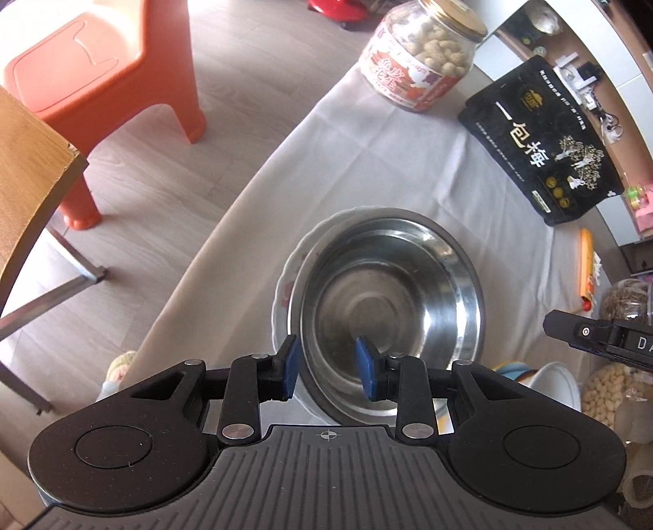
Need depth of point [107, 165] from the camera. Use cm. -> 56.9 cm.
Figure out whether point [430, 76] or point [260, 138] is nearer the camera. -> Point [430, 76].
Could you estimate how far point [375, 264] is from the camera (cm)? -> 27.3 cm.
